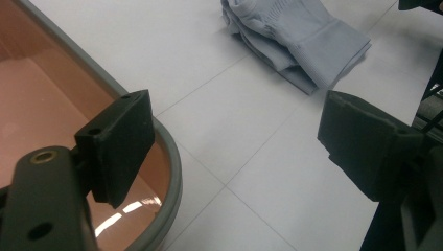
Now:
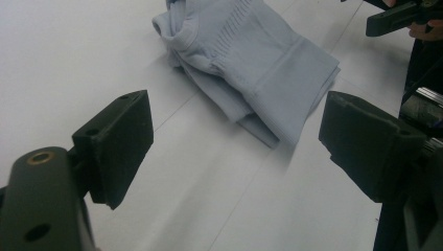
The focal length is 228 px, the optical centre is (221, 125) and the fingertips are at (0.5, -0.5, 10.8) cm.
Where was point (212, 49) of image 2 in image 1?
[266, 16]
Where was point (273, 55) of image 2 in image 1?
[312, 27]
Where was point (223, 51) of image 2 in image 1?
[274, 18]
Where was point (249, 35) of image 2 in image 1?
[294, 11]
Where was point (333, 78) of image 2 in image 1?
[364, 52]
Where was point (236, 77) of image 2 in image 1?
[284, 34]
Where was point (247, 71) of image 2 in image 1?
[292, 33]
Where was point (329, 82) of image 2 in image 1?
[360, 54]
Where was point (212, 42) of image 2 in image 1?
[266, 12]
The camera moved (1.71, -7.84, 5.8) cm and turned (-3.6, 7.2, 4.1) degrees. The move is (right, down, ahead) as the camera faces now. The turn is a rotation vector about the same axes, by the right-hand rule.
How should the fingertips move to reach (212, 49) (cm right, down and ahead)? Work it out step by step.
In image 1: (266, 16)
Lens distortion: small
Corrected for the turn = (266, 16) rotated by (3.6, -7.2, -4.1) degrees = (229, -2)
Parallax in y = -2 - 49 = -51 px
Pixels from centre = -2 - 125 = -127 px
Depth = (focal length * move down - pixels from centre * move ahead) / parallax = (228 * (-7.84) - (-127) * 5.8) / (-51) = (-1787.52 - (-736.6)) / (-51) = -1050.92 / (-51) = 20.6 cm
Right of the camera = (x - centre x) * depth / focal length = (212 - 221) * 20.6 / 228 = -0.8 cm
Down from the camera = (y - centre y) * depth / focal length = (49 - 125) * 20.6 / 228 = -6.9 cm
From the fingertips = (right, down, depth) - fingertips = (-0.8, -6.9, 20.6) - (0.5, -0.5, 10.8) = (-1.3, -6.4, 9.8) cm
Is that point where the fingertips would close? no
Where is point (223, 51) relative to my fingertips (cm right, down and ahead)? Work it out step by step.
In image 1: (274, 18)
Lens distortion: small
Corrected for the turn = (274, 18) rotated by (3.6, -7.2, -4.1) degrees = (237, 0)
Parallax in y = 0 - 51 = -51 px
Pixels from centre = 0 - 125 = -125 px
Depth = (focal length * move down - pixels from centre * move ahead) / parallax = (228 * (-7.84) - (-125) * 5.8) / (-51) = (-1787.52 - (-725)) / (-51) = -1062.52 / (-51) = 20.8 cm
Right of the camera = (x - centre x) * depth / focal length = (223 - 221) * 20.8 / 228 = 0.2 cm
Down from the camera = (y - centre y) * depth / focal length = (51 - 125) * 20.8 / 228 = -6.8 cm
From the fingertips = (right, down, depth) - fingertips = (0.2, -6.8, 20.8) - (0.5, -0.5, 10.8) = (-0.3, -6.3, 10.0) cm
Is that point where the fingertips would close? no
